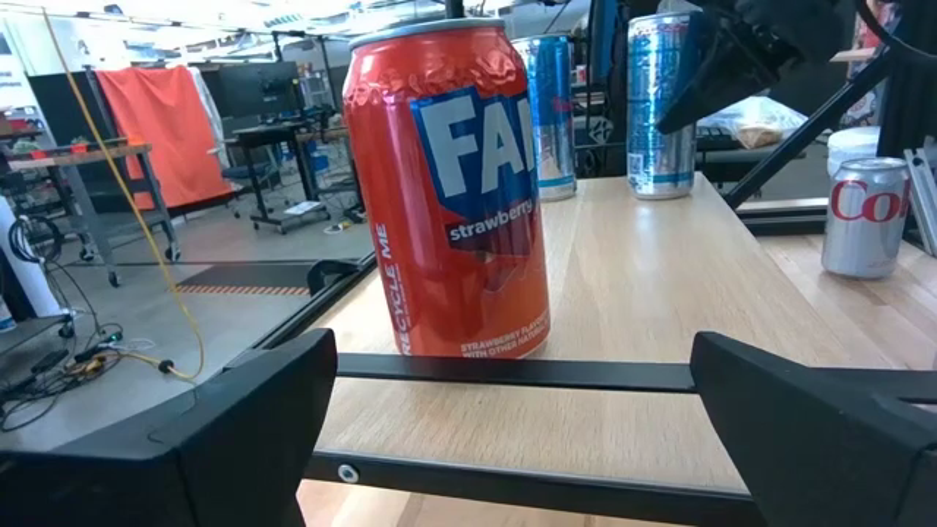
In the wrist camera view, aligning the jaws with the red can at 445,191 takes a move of 1.9 centimeters left and 2.6 centimeters up.
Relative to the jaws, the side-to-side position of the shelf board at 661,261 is 9.6 centimeters right.
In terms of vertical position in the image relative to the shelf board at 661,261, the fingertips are further down.
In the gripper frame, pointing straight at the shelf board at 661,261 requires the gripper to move down.
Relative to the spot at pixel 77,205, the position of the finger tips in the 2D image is lower.
